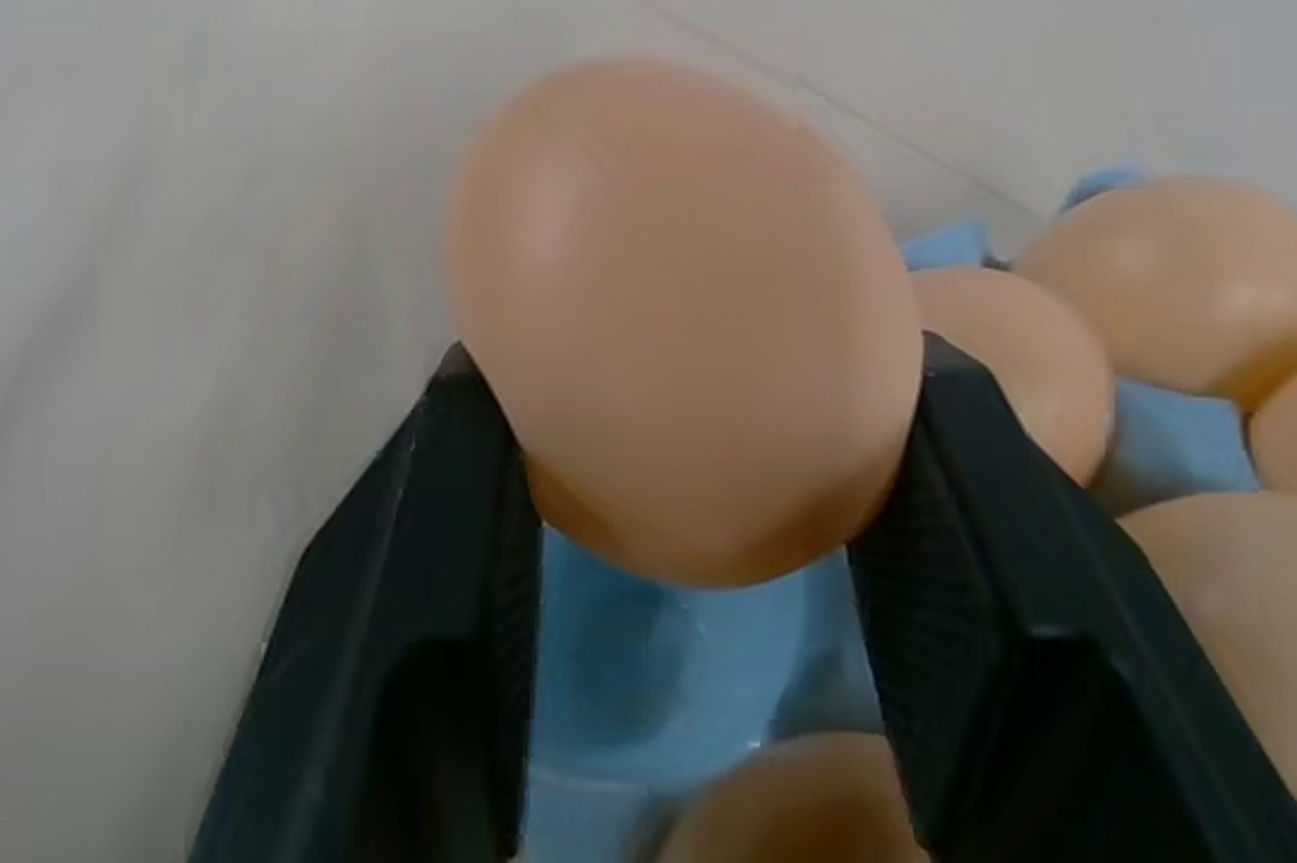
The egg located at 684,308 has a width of 33 mm.
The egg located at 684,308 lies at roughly 68 mm from the camera.
